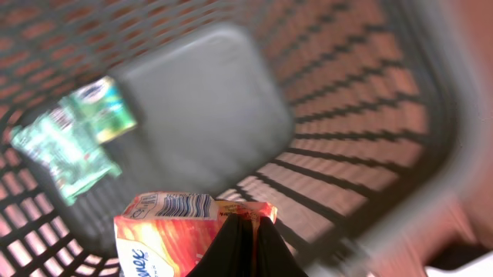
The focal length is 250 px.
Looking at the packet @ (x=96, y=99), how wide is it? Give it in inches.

2.0 inches.

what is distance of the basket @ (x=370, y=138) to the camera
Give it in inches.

10.5 inches.

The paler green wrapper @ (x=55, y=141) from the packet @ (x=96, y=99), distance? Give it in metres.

0.072 metres.

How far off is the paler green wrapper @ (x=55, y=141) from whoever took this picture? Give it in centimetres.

31.4 centimetres.

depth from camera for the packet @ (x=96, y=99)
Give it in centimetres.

32.0 centimetres.

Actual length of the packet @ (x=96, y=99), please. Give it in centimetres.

7.5 centimetres.

